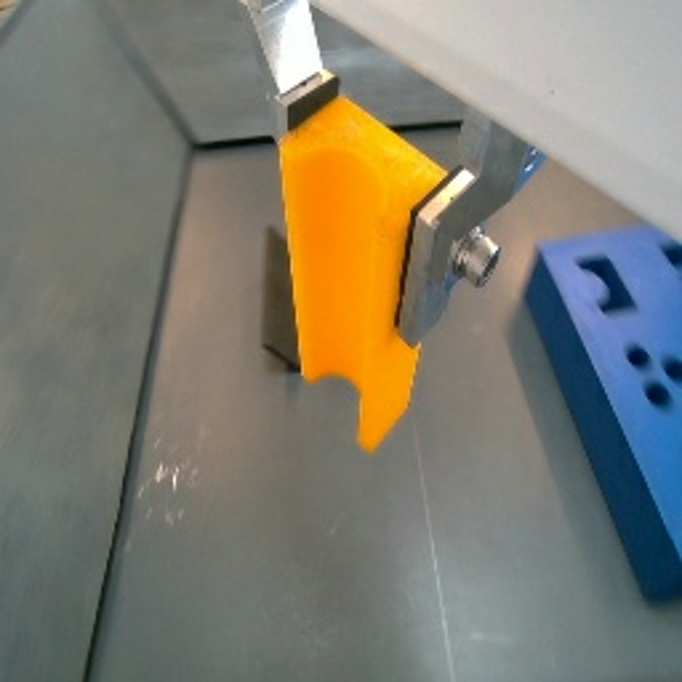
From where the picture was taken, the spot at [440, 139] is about 55.8 centimetres away.
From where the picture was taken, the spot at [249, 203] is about 51.6 centimetres away.
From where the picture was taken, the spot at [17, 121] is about 40.3 centimetres away.
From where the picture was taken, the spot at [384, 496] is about 33.8 centimetres away.
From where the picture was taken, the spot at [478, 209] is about 10.3 centimetres away.
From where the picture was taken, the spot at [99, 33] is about 53.3 centimetres away.
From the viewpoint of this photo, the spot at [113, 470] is 34.2 centimetres away.
